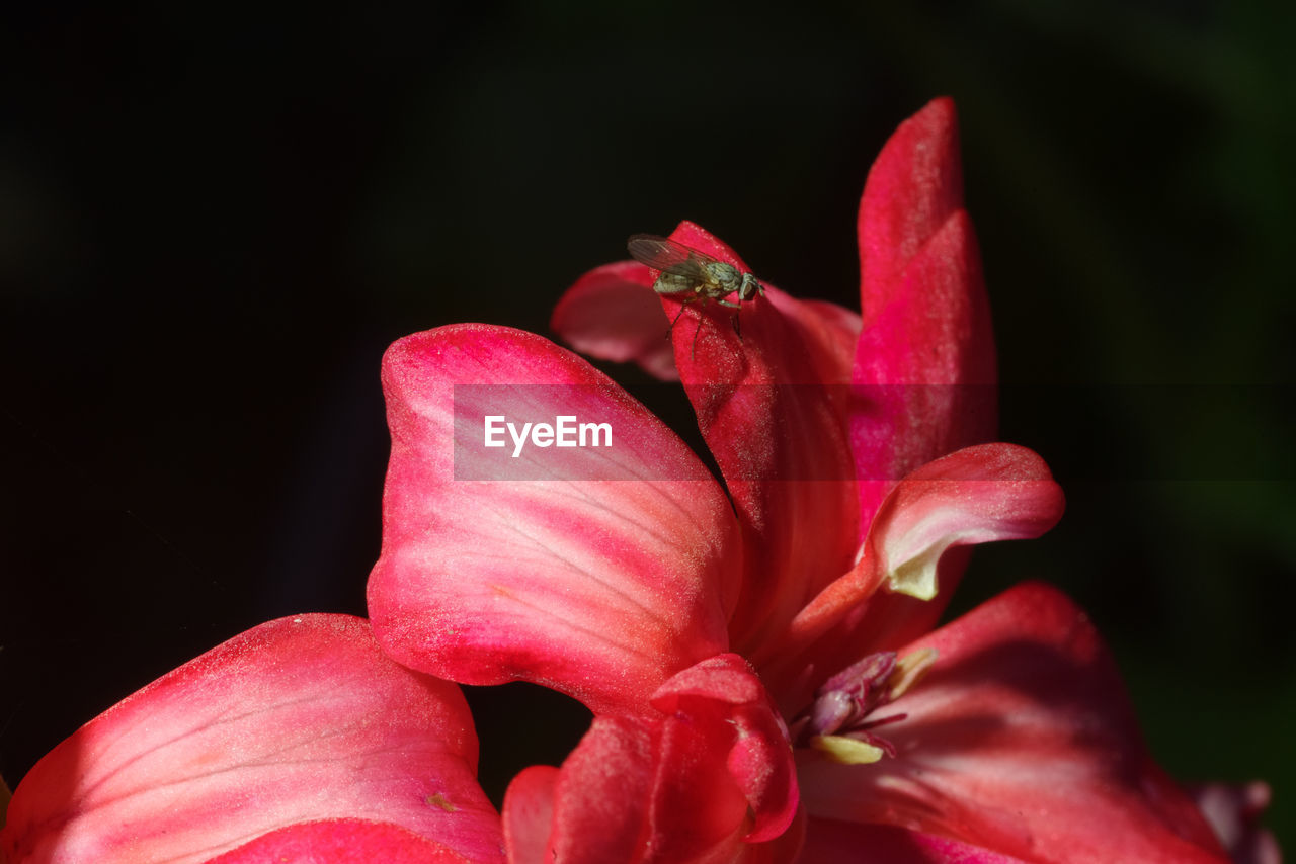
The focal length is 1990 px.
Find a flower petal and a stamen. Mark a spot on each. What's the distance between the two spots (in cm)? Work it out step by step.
Flower petal: pixel (776, 435), depth ≈ 9.1 cm
Stamen: pixel (860, 706), depth ≈ 9.5 cm
Offset in the image plane ≈ 1.4 cm
Depth offset = 9.5 - 9.1 = 0.4 cm
Straight-line distance = sqrt(offset in the image plane^2 + depth offset^2) = sqrt(1.4^2 + 0.4^2) = 1.5 cm
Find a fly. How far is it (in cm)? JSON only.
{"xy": [694, 275], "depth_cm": 9.0}
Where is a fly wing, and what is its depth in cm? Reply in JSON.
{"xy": [669, 257], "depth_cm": 9.2}
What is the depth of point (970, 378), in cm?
10.0
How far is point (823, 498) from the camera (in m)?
0.095
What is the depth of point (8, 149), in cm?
11.6
